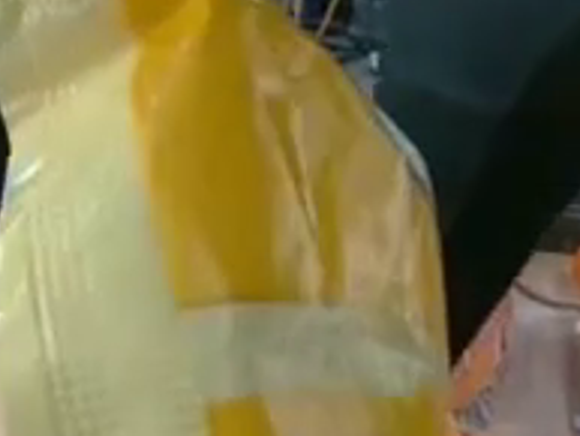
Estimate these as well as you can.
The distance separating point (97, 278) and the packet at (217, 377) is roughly 1cm.
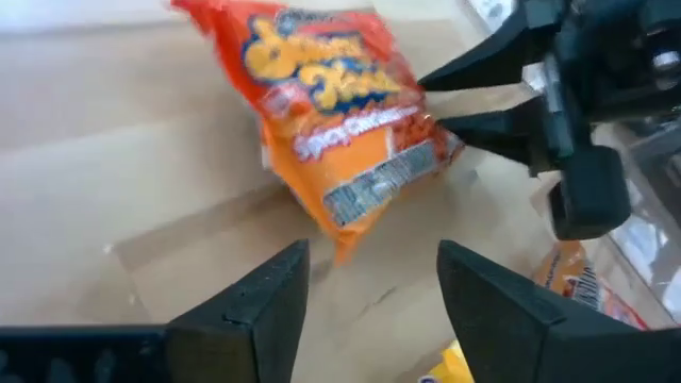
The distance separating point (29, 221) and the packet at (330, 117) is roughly 11cm.
